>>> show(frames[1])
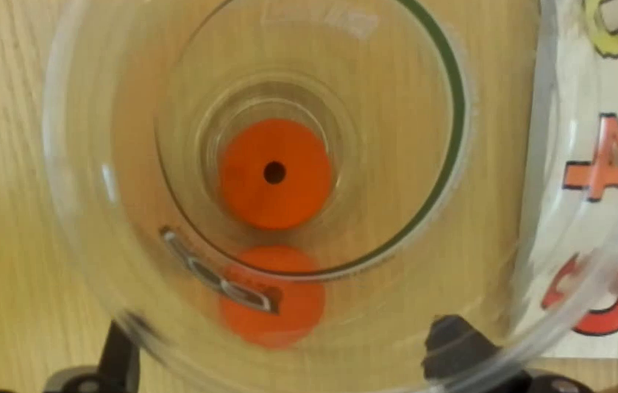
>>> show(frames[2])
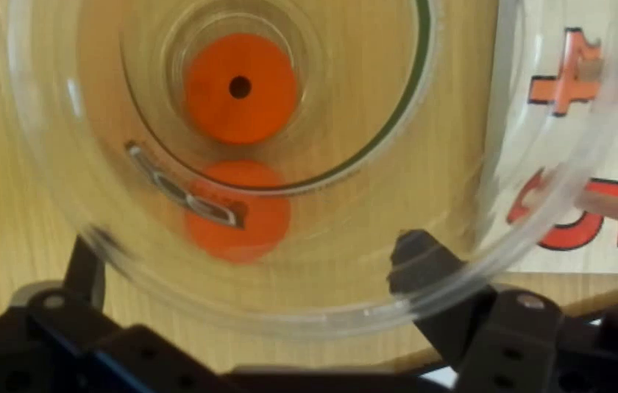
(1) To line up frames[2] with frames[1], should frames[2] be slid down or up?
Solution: Down.
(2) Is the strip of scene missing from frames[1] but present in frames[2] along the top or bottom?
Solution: Bottom.
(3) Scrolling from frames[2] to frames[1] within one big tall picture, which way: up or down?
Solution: Up.
